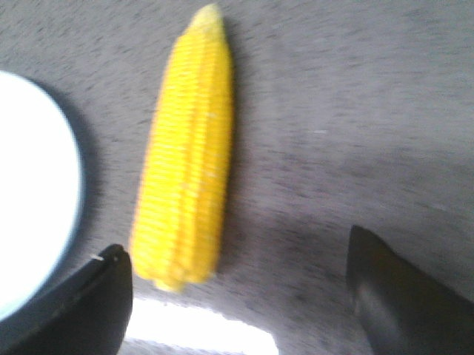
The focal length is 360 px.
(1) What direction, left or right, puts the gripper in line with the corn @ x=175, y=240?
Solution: Left.
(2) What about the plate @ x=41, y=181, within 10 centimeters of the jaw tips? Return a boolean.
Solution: False
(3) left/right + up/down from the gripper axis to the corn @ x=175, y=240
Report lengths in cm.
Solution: 3.4 centimeters left / 3.0 centimeters down.
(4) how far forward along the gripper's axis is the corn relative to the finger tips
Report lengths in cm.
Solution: About 6.4 centimeters.
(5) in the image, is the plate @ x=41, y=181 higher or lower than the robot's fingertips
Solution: Higher.
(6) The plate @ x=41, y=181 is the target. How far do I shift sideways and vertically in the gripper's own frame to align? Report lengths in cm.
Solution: 13.6 centimeters left / 2.5 centimeters down.
